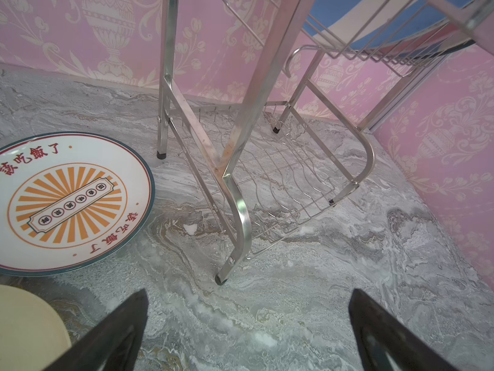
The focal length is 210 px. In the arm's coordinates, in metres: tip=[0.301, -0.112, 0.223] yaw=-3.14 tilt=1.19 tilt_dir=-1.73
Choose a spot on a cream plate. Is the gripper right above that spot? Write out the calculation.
Cream plate: pixel (54, 201)
Going straight down, the gripper lands at: (181, 341)
Offset right in the picture ≈ -0.192 m
Offset up in the picture ≈ 0.134 m
Picture right, in the arm's axes = (cos(yaw), sin(yaw)) = (cos(-3.14), sin(-3.14)) = (-1.000, -0.002)
Picture up, in the arm's axes = (-sin(yaw), cos(yaw)) = (0.002, -1.000)
Move = offset right * picture right + offset up * picture up = -0.192 * (-1.000, -0.002) + 0.134 * (0.002, -1.000) = (0.192, -0.134) m
Goal = tip + move = (0.301, -0.112) + (0.192, -0.134) = (0.493, -0.246) m
Length of the move = sqrt(0.192^2 + (-0.134)^2) = 0.234 m
Lined up (within 0.02 m)? 0.234 >= 0.02, so no
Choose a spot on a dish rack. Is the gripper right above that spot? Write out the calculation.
Dish rack: pixel (292, 179)
Going straight down, the gripper lands at: (181, 341)
Offset right in the picture ≈ 0.194 m
Offset up in the picture ≈ 0.292 m
Picture right, in the arm's axes = (cos(yaw), sin(yaw)) = (cos(-3.14), sin(-3.14)) = (-1.000, -0.002)
Picture up, in the arm's axes = (-sin(yaw), cos(yaw)) = (0.002, -1.000)
Move = offset right * picture right + offset up * picture up = 0.194 * (-1.000, -0.002) + 0.292 * (0.002, -1.000) = (-0.193, -0.292) m
Goal = tip + move = (0.301, -0.112) + (-0.193, -0.292) = (0.108, -0.404) m
Length of the move = sqrt((-0.193)^2 + (-0.292)^2) = 0.350 m
Lined up (within 0.02 m)? 0.350 >= 0.02, so no
